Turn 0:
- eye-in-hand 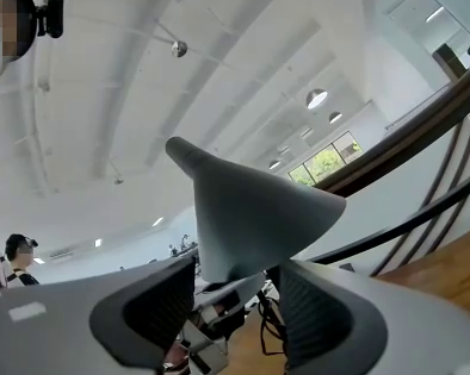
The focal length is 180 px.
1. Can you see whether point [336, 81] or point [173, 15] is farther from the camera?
Point [336, 81] lies farther out.
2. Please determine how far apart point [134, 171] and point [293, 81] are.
Around 5.44 m.
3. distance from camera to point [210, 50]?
The camera is 2.92 m from point [210, 50].
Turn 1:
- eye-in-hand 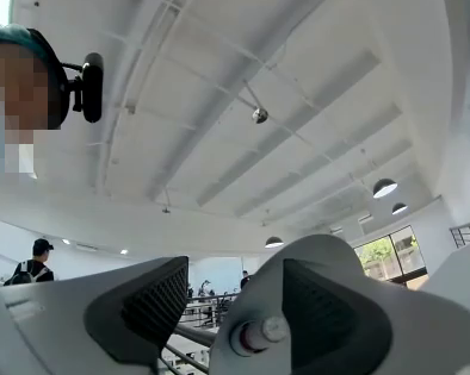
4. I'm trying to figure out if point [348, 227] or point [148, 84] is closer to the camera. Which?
Looks like point [148, 84].
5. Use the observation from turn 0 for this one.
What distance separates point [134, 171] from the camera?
Looks like 4.92 m.
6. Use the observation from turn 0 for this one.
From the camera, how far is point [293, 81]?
Roughly 4.72 m from the viewpoint.
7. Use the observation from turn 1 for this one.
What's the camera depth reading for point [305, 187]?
Looks like 5.25 m.
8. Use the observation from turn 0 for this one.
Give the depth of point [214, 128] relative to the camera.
I'd estimate 5.35 m.
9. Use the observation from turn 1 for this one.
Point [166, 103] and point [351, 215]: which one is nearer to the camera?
Point [166, 103] is closest.
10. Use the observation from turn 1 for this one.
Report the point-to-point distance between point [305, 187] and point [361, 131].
roughly 2.24 m
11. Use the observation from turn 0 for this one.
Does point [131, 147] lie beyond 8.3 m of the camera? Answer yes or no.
No
